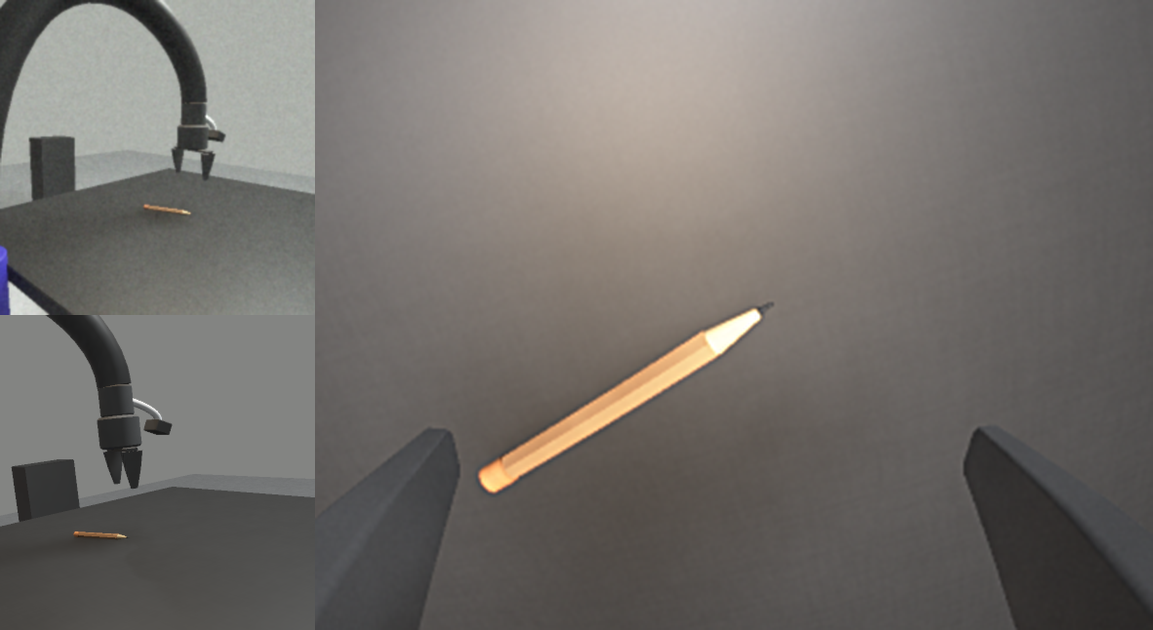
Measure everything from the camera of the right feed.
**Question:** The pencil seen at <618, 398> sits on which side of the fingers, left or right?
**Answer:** Left

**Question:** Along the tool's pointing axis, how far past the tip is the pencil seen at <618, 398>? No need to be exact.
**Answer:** 3 in

